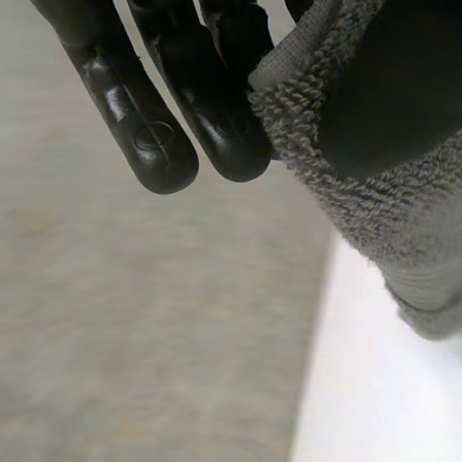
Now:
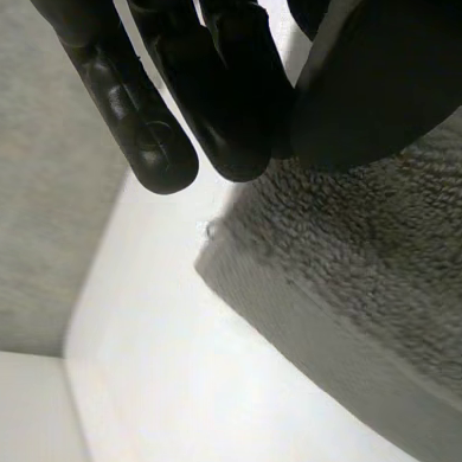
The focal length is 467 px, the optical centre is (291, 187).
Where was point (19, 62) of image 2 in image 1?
[220, 231]
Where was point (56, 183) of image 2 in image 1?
[260, 334]
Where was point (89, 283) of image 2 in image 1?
[303, 431]
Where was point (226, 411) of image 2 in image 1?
out of view
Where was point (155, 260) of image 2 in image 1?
[394, 412]
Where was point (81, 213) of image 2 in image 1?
[284, 360]
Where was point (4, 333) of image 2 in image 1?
out of view
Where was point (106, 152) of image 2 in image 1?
[298, 297]
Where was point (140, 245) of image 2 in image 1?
[365, 394]
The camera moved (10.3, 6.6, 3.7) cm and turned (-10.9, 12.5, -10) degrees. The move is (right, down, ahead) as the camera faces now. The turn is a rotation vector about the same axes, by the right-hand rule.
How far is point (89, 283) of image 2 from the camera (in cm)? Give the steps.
Match in image 1: (303, 431)
Lens distortion: small
Without the rotation = (303, 431) rotated by (10.9, -12.5, 10) degrees = (170, 322)
Disparity in x = 170 - 89 = 81 px
Pixels from centre = 170 - 291 = -121 px
Depth = (focal length * move right - pixels from centre * move ahead) / disparity = (467 * 10.3 - (-121) * 3.7) / 81 = (4810.1 - (-447.7)) / 81 = 5257.8 / 81 = 64.9 cm
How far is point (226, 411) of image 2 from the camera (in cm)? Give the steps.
Match in image 1: out of view, so can't triangulate
Estimated depth ≈ 31.3 cm
